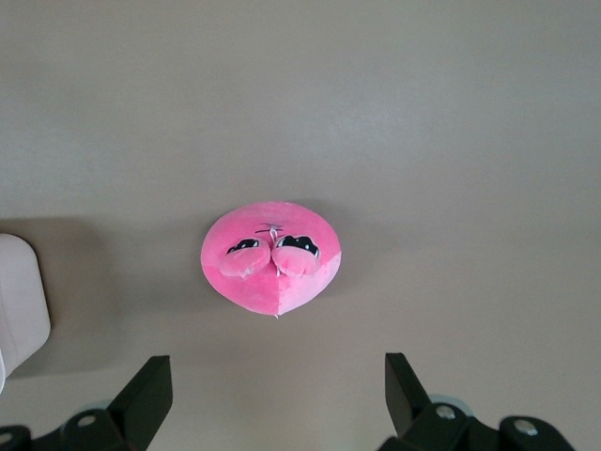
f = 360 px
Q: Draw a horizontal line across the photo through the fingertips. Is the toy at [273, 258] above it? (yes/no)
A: Yes
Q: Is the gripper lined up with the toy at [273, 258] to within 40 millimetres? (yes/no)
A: Yes
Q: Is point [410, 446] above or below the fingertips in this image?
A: Below
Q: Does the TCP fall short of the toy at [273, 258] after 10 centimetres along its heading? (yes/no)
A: Yes
